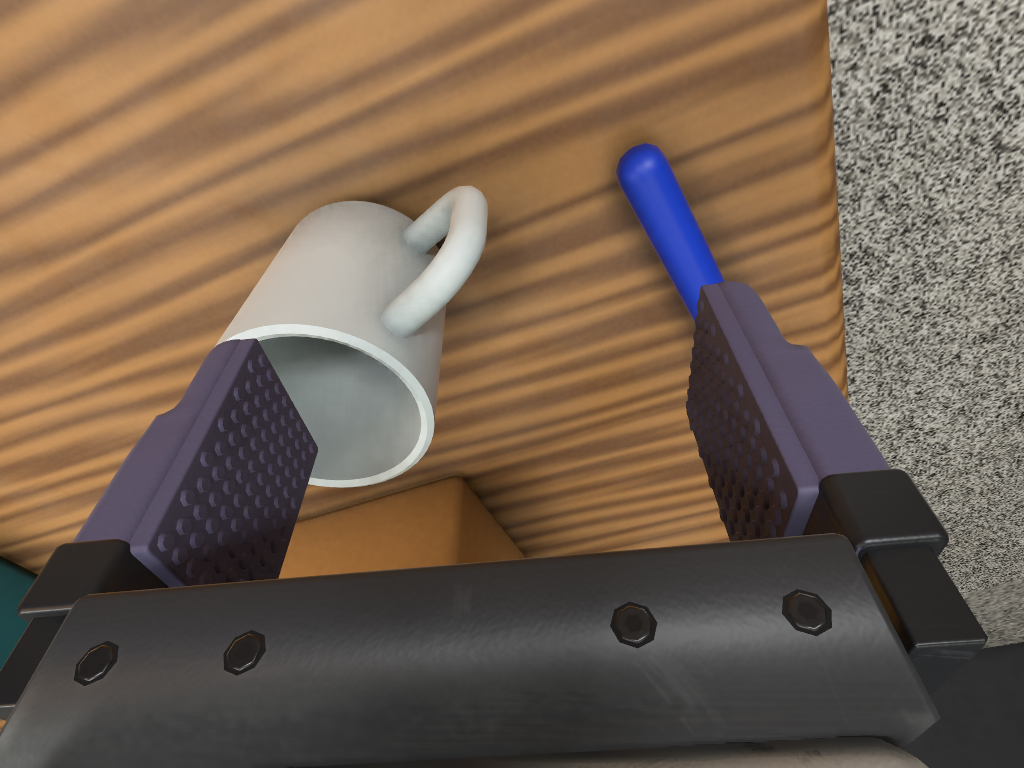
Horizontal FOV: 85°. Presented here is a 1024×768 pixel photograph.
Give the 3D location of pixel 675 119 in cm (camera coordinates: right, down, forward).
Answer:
(5.7, -9.2, 19.5)

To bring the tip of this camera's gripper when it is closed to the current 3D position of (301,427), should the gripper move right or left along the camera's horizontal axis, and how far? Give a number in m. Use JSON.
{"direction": "left", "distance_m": 0.045}

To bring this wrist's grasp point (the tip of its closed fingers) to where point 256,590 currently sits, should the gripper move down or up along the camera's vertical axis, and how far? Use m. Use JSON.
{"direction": "down", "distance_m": 0.027}

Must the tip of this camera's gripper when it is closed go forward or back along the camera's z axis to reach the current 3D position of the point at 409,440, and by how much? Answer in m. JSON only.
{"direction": "forward", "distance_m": 0.059}

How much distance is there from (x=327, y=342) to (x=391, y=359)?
92 mm

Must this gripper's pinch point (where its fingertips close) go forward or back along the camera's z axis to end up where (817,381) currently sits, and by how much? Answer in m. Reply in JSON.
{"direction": "back", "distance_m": 0.041}

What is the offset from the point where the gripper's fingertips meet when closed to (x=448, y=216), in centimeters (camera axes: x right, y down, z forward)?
(-1.5, -5.4, 5.6)

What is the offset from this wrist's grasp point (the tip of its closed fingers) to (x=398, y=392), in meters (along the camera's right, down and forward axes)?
(-0.038, 0.005, 0.087)

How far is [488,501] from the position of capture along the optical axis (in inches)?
13.49

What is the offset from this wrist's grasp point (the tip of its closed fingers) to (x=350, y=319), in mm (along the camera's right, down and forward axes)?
(-39, -16, 24)

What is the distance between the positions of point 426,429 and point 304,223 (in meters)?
0.09

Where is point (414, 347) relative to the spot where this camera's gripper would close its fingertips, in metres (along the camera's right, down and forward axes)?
(-0.023, -0.009, 0.037)

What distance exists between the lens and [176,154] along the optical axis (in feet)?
0.66

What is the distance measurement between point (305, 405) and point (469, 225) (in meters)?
0.10

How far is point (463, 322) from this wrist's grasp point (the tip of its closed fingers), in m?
0.12

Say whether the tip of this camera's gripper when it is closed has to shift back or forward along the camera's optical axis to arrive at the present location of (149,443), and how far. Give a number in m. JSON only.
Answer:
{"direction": "back", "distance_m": 0.031}

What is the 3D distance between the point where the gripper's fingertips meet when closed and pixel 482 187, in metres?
0.11

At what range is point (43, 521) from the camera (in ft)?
1.16

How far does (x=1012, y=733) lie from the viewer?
226.9cm

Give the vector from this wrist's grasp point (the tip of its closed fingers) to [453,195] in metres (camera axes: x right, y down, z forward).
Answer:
(-0.013, -0.059, 0.048)
